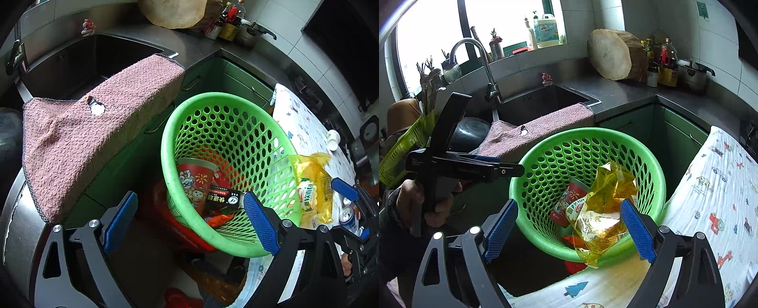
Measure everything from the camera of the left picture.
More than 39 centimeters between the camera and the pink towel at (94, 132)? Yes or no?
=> No.
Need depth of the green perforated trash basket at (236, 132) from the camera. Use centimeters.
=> 32.1
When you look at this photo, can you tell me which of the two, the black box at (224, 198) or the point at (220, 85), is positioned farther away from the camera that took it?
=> point at (220, 85)
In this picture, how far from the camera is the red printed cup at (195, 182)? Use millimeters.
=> 278
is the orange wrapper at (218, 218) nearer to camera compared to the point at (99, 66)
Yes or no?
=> Yes.
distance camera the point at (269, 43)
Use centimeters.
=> 71.3
